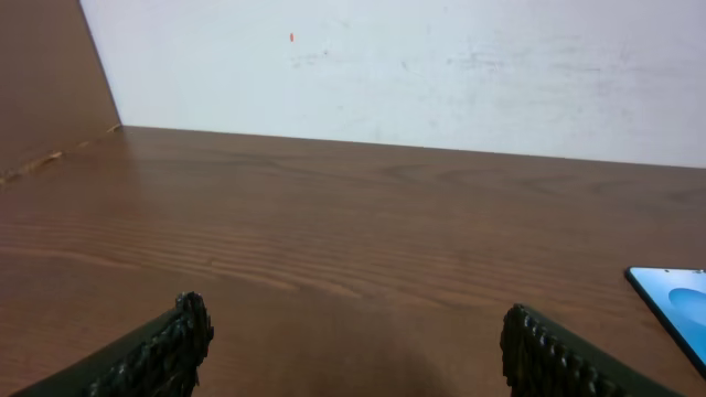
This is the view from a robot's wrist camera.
Question: Does the phone lie left or right of the jaws?
Answer: I'd say right.

Question: How far ahead, along the approach direction, is the phone from the gripper fingers?
Answer: 184 mm more.

